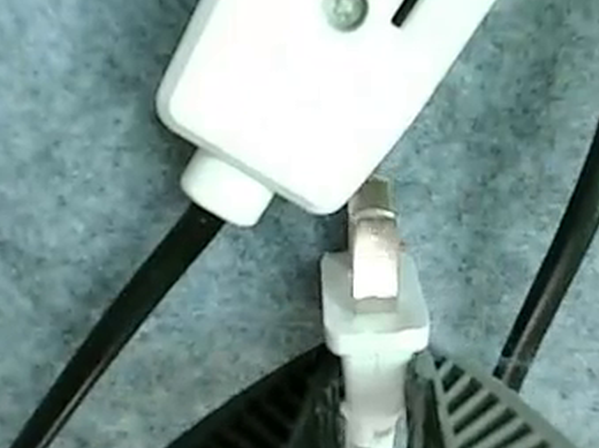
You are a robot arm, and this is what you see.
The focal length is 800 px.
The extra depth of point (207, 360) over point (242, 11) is 3.5 cm.
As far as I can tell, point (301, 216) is 12.2 cm from the camera.
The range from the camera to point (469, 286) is 12.6 cm.
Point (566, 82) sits 11.7 cm from the camera.
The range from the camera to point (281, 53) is 9.5 cm.
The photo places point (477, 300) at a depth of 12.6 cm.
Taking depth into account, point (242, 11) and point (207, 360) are 5.9 cm apart.
